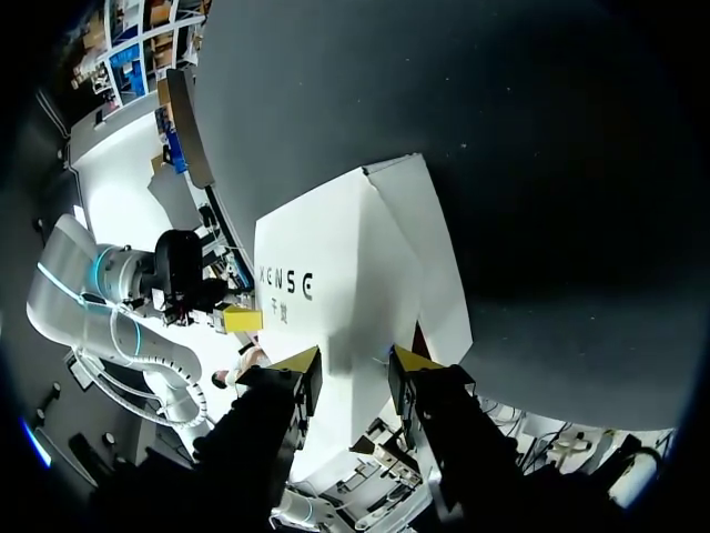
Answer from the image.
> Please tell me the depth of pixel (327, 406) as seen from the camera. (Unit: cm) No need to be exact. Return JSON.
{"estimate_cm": 12}
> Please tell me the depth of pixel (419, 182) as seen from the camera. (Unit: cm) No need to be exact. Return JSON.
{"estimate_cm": 11}
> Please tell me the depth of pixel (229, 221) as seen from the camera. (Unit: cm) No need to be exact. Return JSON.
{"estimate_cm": 118}
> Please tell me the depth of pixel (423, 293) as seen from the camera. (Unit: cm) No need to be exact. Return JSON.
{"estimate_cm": 12}
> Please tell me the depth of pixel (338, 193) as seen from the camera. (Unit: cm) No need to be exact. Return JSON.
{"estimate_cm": 11}
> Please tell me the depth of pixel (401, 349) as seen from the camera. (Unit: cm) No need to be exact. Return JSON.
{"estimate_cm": 10}
